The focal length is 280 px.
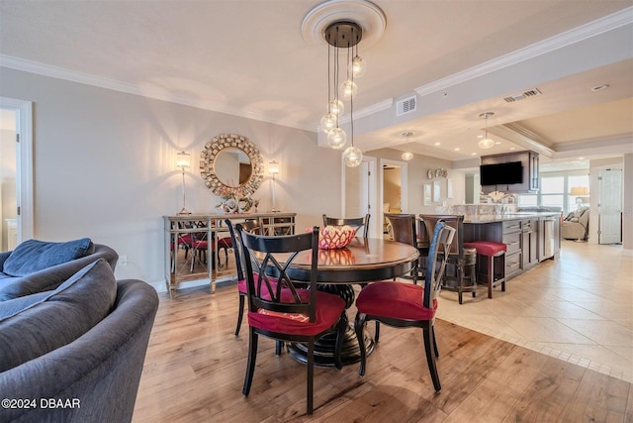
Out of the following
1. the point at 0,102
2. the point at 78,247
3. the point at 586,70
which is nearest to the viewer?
the point at 78,247

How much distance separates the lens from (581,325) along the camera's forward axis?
8.29ft

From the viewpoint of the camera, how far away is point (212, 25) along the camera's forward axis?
2227 mm

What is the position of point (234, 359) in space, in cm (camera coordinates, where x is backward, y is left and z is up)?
(-200, 59, -106)

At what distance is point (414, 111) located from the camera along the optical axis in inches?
137

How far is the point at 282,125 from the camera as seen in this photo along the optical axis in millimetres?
4527

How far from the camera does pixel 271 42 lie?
7.99ft

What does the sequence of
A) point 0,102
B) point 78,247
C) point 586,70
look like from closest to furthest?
point 78,247 < point 586,70 < point 0,102

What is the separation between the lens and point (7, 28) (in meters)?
2.27

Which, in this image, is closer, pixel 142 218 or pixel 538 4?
pixel 538 4

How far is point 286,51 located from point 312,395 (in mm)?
2701

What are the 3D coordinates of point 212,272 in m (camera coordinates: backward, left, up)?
(-3.47, 1.30, -0.76)

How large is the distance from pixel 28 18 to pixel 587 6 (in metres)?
4.17

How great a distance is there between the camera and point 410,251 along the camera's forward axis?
1.95 metres

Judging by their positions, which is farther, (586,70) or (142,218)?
(142,218)

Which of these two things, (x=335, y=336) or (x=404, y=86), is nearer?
(x=335, y=336)

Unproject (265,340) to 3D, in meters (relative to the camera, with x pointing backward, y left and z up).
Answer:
(-2.34, 0.43, -1.08)

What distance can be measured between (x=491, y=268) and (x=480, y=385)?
1903mm

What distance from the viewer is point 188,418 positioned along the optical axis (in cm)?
144

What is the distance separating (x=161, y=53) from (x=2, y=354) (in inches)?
113

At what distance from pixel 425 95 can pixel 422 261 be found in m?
2.09

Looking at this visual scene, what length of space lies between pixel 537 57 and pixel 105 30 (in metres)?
3.71

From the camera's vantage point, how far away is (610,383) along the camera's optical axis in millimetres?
1689
